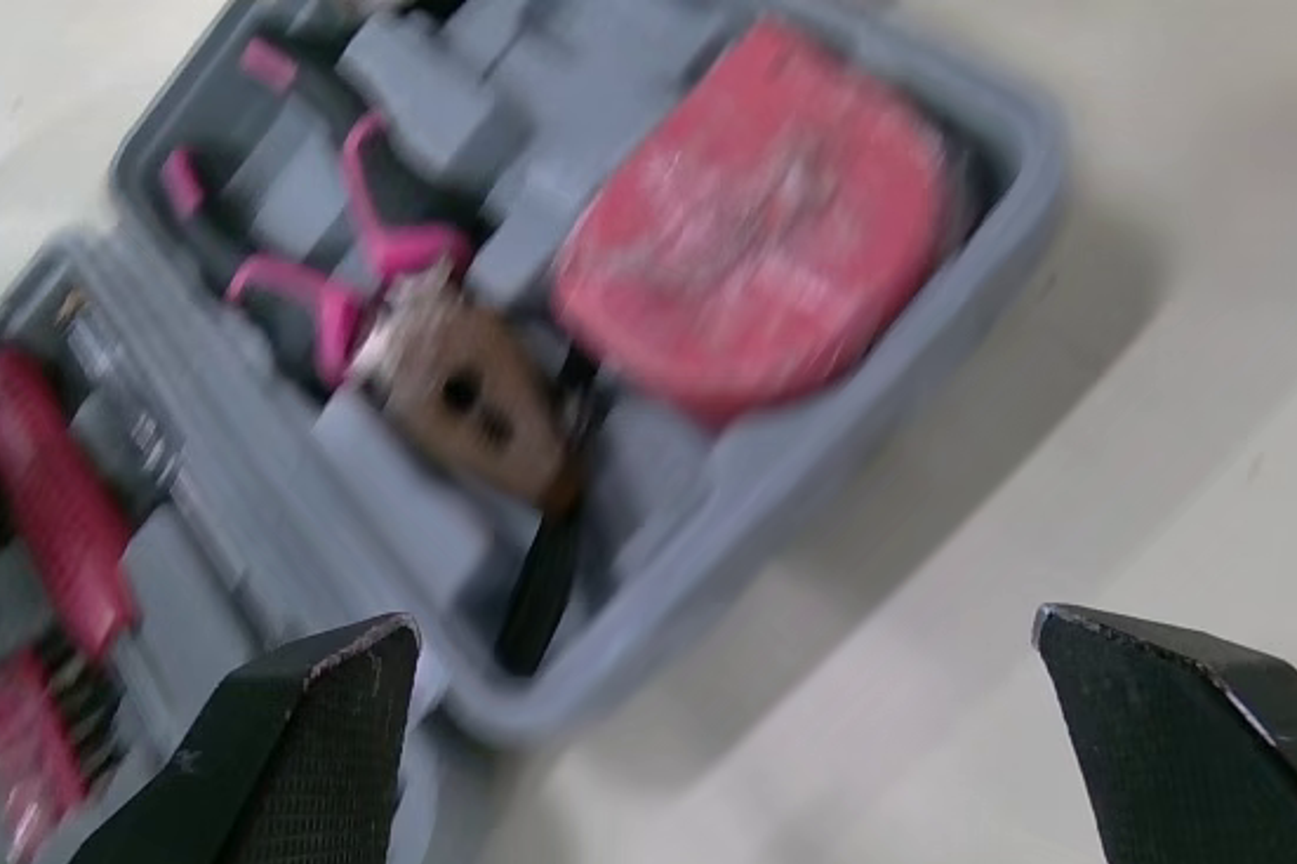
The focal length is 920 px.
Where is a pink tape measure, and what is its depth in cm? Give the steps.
Position in the image: (773, 224)
Edges: (636, 384), (890, 90)
Size in the image = sqrt((890 - 636)^2 + (384 - 90)^2) = 389 px
Real size ≈ 5.5 cm
Distance = focal length * real size / size in the image = 920 * 5.5 / 389 = 13.0 cm
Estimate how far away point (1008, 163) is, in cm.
12.2
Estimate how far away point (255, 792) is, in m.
0.063
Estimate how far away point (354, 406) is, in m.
0.169
